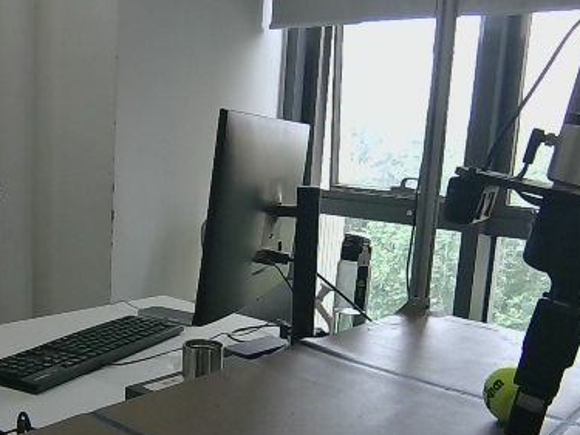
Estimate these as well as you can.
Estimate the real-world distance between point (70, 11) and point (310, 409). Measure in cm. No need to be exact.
204 centimeters
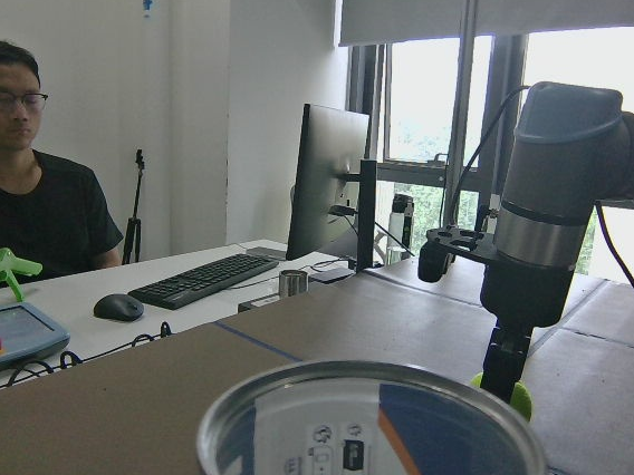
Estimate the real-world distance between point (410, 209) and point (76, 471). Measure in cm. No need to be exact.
110 centimeters
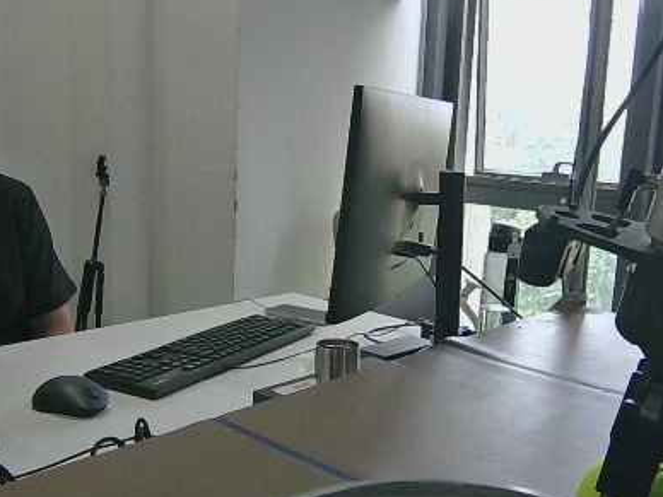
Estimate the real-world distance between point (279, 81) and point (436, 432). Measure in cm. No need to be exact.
193 centimeters
